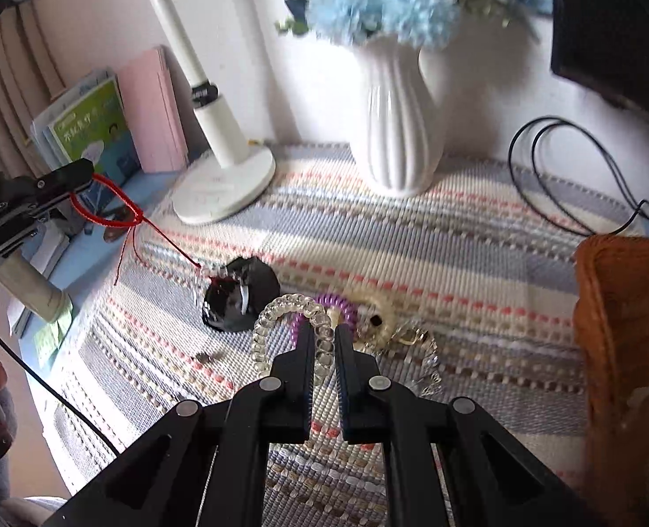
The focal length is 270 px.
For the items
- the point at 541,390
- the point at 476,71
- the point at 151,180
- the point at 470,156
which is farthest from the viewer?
the point at 151,180

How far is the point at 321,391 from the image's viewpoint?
0.181 m

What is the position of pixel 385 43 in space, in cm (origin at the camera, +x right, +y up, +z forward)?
(4.3, 15.4, 14.1)

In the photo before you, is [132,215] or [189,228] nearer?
[189,228]

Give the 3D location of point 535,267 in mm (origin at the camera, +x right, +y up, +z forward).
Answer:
(190, -4, 191)

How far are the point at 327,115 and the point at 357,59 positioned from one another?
162 millimetres

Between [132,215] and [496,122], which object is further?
[132,215]

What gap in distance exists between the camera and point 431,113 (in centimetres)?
19.9

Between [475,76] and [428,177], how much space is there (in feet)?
0.447

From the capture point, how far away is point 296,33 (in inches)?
6.47

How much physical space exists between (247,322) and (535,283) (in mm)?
247

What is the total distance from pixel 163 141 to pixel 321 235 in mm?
373

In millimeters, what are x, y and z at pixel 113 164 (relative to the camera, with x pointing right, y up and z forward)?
(-464, 218, 437)

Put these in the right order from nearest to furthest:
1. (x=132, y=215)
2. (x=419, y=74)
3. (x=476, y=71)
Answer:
(x=419, y=74) → (x=476, y=71) → (x=132, y=215)

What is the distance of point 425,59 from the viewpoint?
217mm

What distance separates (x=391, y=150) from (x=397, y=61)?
0.260 ft

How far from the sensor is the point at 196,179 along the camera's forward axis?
1.174ft

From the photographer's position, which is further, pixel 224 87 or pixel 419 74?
pixel 224 87

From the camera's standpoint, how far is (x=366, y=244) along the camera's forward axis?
24.7 cm

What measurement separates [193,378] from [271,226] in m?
0.174

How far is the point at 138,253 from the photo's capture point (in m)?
0.323

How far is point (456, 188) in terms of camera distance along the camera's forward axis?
262 millimetres

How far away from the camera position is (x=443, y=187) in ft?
0.877
